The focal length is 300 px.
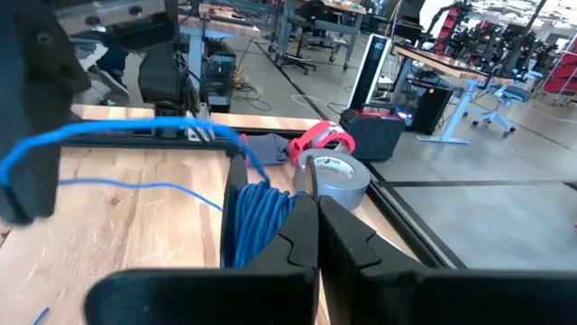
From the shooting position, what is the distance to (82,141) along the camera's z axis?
51.6 centimetres

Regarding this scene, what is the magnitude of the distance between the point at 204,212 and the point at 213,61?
7.244ft

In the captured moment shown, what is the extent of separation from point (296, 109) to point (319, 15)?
79.45 inches

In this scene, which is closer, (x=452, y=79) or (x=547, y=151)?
(x=452, y=79)

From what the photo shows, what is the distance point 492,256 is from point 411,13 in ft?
9.66

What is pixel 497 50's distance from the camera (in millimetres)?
3025

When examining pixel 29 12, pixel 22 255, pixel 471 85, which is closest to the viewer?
pixel 29 12

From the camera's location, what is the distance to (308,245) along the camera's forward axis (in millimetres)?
68

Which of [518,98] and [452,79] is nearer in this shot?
[452,79]

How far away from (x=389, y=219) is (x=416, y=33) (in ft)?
11.82

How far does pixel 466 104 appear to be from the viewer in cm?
296.9

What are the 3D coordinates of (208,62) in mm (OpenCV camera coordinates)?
(-652, -815, 2384)

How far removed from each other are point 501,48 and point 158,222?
3.75 meters

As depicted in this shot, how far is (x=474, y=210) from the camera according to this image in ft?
7.03

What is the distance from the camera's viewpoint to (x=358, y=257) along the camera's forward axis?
0.207 ft

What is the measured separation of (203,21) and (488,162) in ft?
9.63

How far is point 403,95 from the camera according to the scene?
10.993ft

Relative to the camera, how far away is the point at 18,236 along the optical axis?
1.137ft

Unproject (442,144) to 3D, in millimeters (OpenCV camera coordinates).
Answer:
(1640, -190, 3131)

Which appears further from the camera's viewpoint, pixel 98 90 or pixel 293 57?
pixel 293 57

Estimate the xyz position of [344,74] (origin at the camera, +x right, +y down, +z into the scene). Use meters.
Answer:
(0.907, -1.429, 4.762)

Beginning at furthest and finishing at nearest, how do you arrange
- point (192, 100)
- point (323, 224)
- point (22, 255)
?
point (192, 100), point (22, 255), point (323, 224)

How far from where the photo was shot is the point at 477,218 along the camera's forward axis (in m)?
2.06
